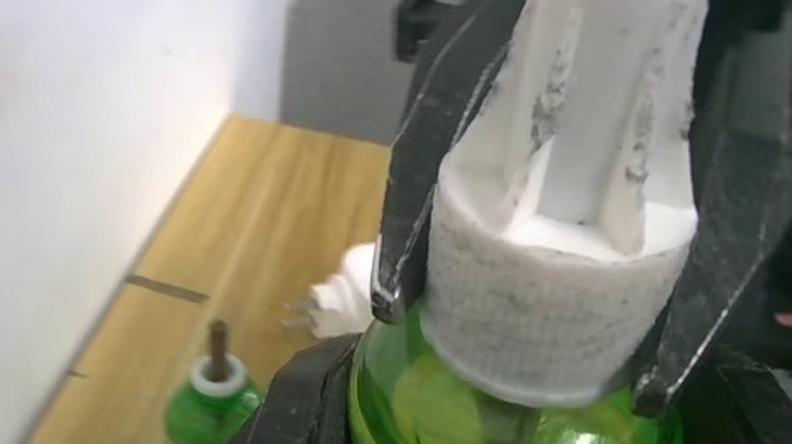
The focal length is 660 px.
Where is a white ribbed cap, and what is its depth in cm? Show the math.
Pixel: (567, 216)
Edges: (460, 140), (691, 188)
Apparent span = √((691 − 460)² + (188 − 140)²) = 236 px
Actual span ≈ 2.1 cm
Distance = focal length × actual span ÷ apparent span = 660 × 2.1 ÷ 236 = 5.9 cm
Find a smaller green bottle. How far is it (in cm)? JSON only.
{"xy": [218, 397], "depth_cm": 26.4}
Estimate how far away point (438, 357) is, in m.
0.066
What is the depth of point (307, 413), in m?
0.069
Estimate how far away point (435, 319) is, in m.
0.065
